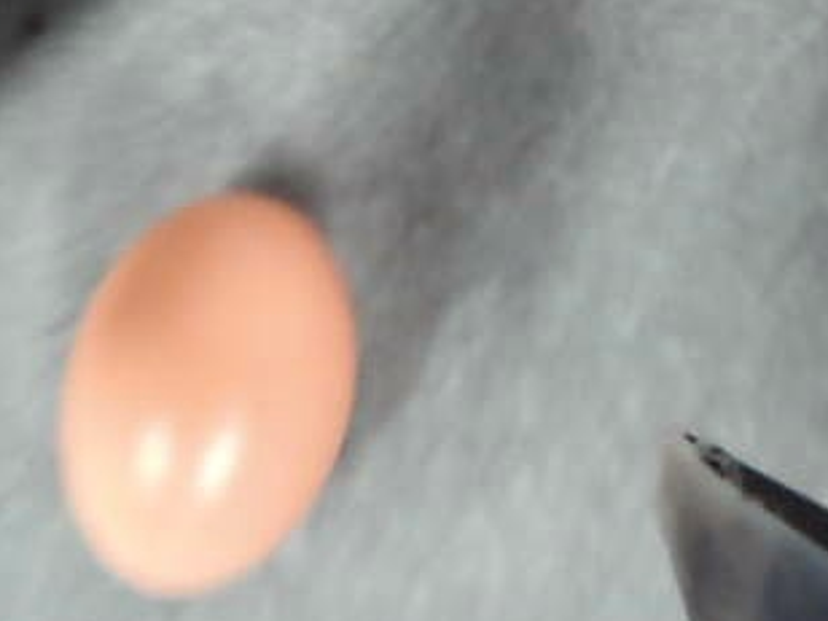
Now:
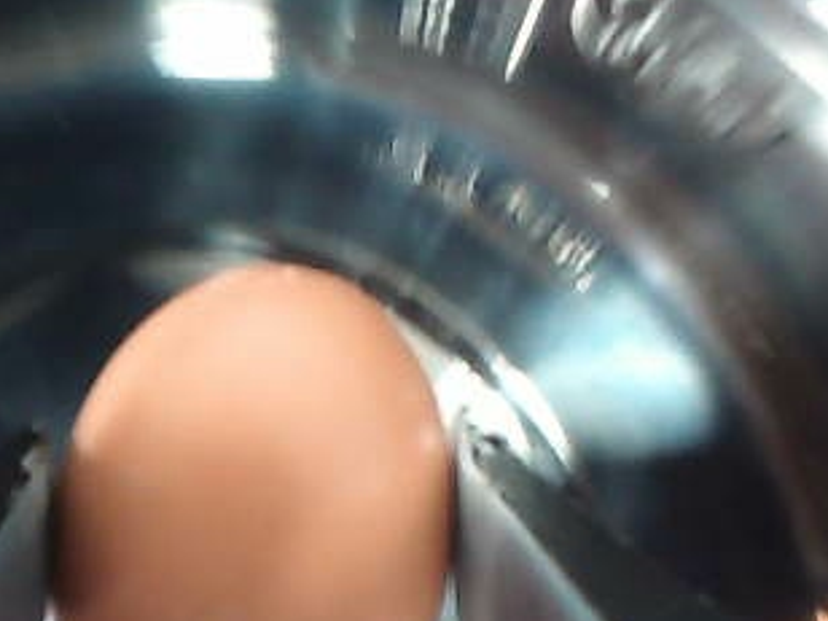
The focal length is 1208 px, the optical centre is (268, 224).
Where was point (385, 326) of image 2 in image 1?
moved
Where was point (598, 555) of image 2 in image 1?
on the gripper
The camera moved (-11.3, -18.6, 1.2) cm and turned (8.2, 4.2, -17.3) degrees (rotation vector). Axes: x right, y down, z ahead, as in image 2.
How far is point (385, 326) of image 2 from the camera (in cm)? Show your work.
Match in image 1: it moved, so can't triangulate
Depth ≈ 13.0 cm
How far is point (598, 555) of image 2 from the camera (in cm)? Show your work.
Match in image 1: it moves with the camera, so can't triangulate
Depth ≈ 10.2 cm
